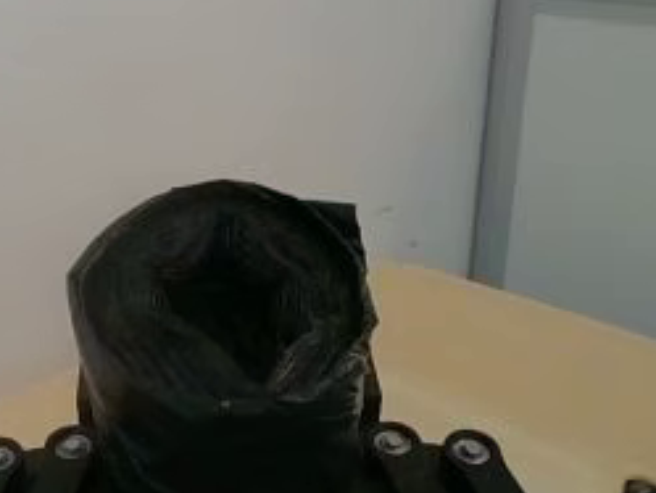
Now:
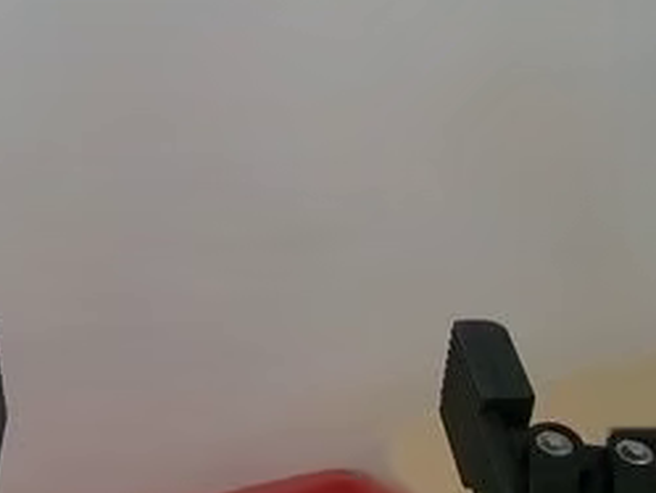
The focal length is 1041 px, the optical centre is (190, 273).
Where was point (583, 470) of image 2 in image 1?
on the gripper
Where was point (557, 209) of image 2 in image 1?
[81, 173]
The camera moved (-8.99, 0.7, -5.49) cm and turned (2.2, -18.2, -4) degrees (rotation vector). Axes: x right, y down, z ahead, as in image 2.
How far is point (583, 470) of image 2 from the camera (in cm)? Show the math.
Same point in image 1: it moves with the camera, so can't triangulate
Depth by eye ≈ 14.9 cm
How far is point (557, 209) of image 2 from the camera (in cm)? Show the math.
Same point in image 1: (81, 173)
Lens distortion: small
Corrected for the turn = (81, 173) rotated by (-2.2, 18.2, 4) degrees = (421, 216)
Parallax in x = 421 - 557 = -136 px
Pixels from centre = 421 - 190 = 231 px
Depth = (focal length * move right - pixels from centre * move ahead) / parallax = (1041 * (-8.99) - 231 * (-5.49)) / (-136) = (-9358.59 - (-1268.19)) / (-136) = -8090.4 / (-136) = 59.5 cm
